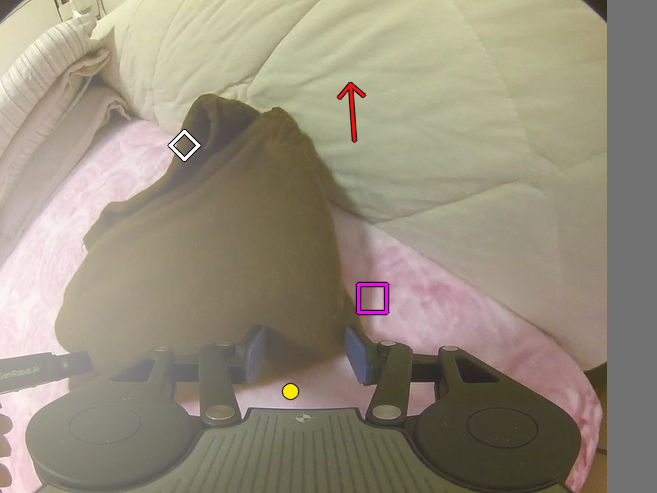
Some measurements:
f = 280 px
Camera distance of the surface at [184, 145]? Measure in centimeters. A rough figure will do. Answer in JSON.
{"result_cm": 19}
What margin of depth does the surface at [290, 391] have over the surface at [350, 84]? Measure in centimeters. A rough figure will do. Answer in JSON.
{"result_cm": 3}
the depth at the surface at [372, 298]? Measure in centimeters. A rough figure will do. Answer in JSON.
{"result_cm": 19}
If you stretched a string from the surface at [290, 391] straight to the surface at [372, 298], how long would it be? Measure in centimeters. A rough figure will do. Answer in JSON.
{"result_cm": 8}
